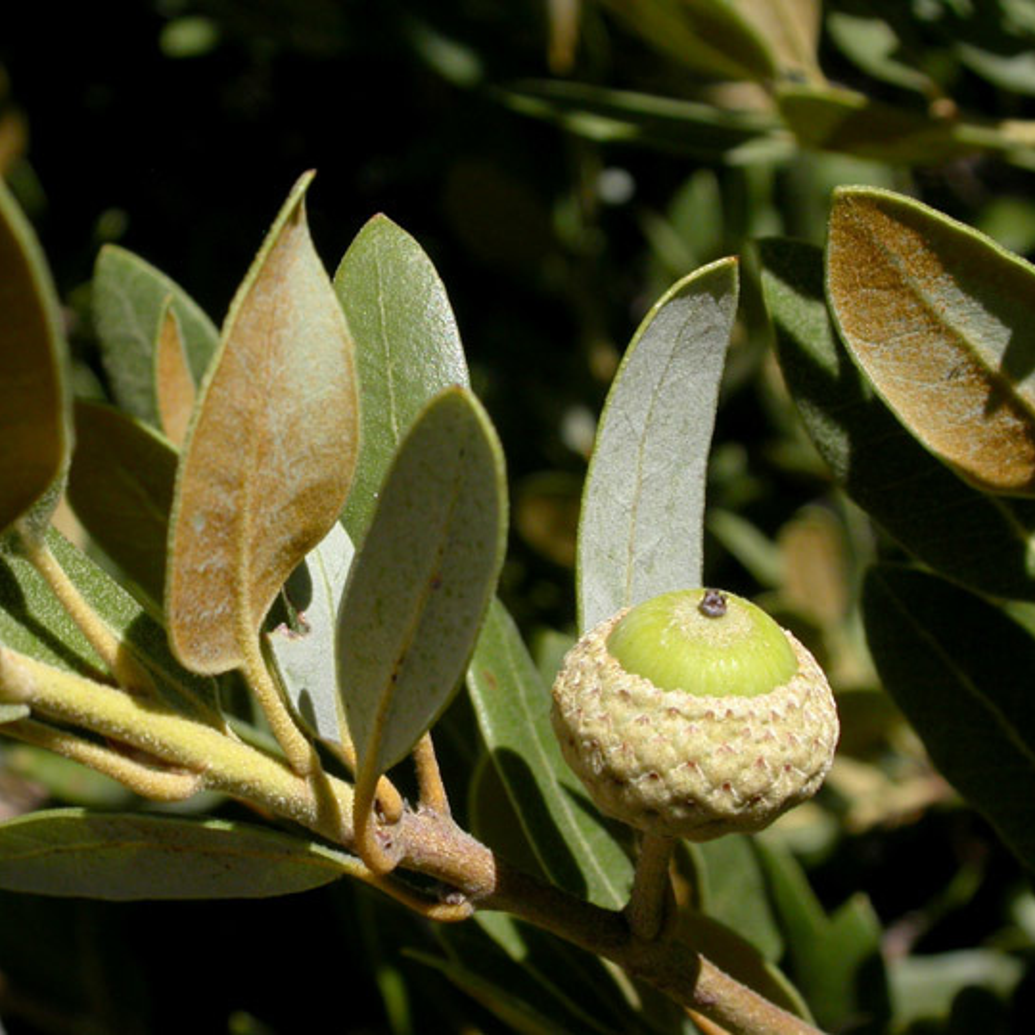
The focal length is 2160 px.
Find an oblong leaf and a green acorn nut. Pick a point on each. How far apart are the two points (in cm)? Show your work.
Oblong leaf: pixel (263, 451), depth: about 13.1 cm
Green acorn nut: pixel (696, 715), depth: about 13.9 cm
Gap across the image: about 3.2 cm
Depth gap = 13.9 - 13.1 = 0.8 cm
Straight-line distance = sqrt(gap across the image^2 + depth gap^2) = sqrt(3.2^2 + 0.8^2) = 3.3 cm
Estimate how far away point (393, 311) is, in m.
0.16
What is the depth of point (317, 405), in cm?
13.2
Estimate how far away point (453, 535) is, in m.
0.12
